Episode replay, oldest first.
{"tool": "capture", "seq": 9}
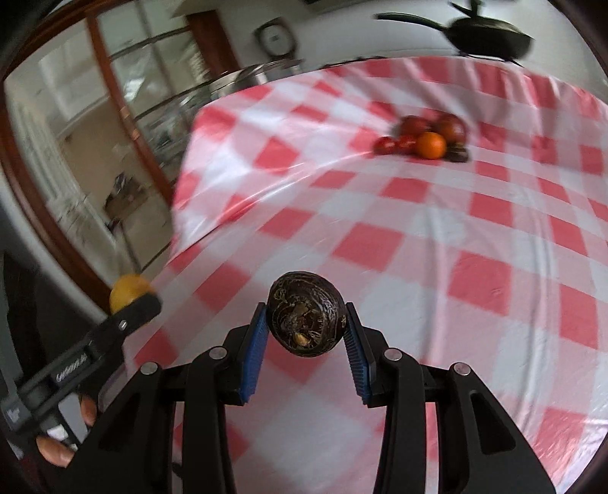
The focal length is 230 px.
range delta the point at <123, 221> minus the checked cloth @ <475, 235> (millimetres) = 3113
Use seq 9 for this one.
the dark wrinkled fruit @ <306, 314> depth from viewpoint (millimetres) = 98
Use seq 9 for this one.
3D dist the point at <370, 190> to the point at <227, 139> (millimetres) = 221
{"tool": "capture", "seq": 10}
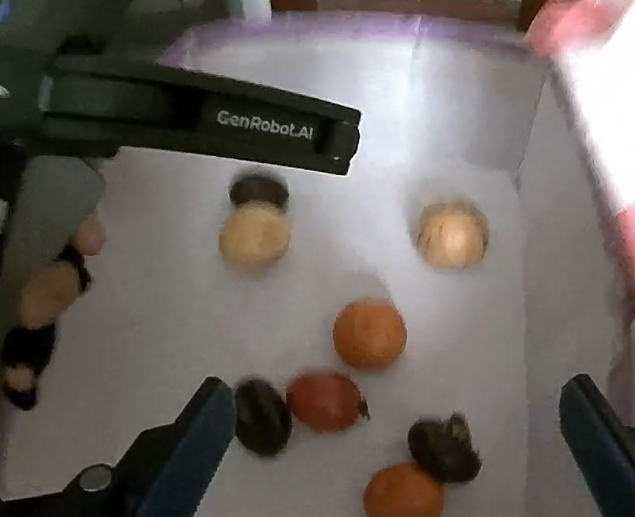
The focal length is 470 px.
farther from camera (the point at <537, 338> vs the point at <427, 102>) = point at <427, 102>
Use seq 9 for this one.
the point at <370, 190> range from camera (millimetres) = 292
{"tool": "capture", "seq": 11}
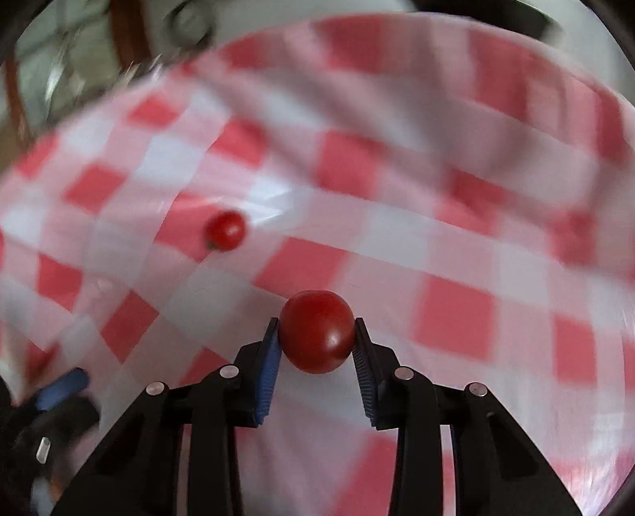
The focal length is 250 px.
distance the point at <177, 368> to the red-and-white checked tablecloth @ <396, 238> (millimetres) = 188
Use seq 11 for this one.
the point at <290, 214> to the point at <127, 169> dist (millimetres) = 166
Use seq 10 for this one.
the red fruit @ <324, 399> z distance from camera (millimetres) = 240
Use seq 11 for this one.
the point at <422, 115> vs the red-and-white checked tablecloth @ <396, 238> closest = point at <422, 115>
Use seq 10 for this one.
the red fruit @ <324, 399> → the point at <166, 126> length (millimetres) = 175
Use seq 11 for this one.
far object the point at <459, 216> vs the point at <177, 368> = point at <459, 216>
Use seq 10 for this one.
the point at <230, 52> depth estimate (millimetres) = 297
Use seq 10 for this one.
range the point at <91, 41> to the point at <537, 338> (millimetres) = 255
